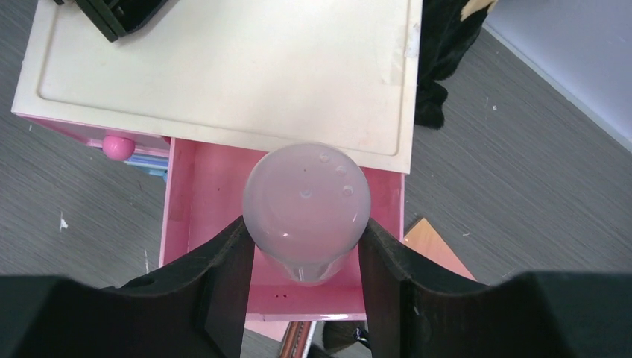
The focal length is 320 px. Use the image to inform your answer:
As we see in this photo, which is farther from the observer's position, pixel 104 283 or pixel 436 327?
pixel 104 283

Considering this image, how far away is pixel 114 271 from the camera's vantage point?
0.382 m

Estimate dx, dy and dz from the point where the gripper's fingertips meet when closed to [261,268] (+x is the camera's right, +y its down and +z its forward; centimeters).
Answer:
(-3.4, 4.4, 8.5)

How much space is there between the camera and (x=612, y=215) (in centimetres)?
54.4

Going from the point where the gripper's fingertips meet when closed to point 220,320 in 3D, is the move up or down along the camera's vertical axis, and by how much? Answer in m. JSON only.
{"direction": "down", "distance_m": 0.017}

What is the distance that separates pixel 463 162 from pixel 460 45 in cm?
17.0

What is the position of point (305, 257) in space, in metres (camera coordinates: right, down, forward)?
(-0.002, 0.025, 0.110)

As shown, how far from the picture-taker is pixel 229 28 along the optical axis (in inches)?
7.77

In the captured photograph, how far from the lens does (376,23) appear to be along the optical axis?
0.724 ft

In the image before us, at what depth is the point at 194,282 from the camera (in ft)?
0.234

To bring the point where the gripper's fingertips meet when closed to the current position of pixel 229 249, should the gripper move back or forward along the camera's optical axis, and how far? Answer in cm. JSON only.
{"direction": "back", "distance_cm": 4.9}

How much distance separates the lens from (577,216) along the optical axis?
52.9cm

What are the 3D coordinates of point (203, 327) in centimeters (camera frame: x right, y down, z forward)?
(-2.4, 3.1, 7.0)

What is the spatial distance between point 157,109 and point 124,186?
10.15 inches

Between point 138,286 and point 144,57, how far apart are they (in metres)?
0.160

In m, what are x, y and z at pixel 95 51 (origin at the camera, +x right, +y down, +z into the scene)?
(-0.122, -0.074, 0.179)

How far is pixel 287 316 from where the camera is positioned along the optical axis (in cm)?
19.0

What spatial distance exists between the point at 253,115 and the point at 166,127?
1.95 inches

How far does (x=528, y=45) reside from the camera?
52.9cm

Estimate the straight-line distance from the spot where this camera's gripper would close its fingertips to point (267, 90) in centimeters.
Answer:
9.3

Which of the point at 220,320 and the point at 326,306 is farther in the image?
the point at 326,306

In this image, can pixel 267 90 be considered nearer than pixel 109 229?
Yes

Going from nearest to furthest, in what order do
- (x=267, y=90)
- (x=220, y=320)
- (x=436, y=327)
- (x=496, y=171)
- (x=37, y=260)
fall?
1. (x=436, y=327)
2. (x=220, y=320)
3. (x=267, y=90)
4. (x=37, y=260)
5. (x=496, y=171)

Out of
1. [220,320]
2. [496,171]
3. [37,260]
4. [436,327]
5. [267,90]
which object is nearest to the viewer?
[436,327]

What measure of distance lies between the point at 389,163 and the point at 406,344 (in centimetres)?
15.1

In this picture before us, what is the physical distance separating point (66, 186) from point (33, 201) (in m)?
0.037

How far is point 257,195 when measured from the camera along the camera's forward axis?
0.113 meters
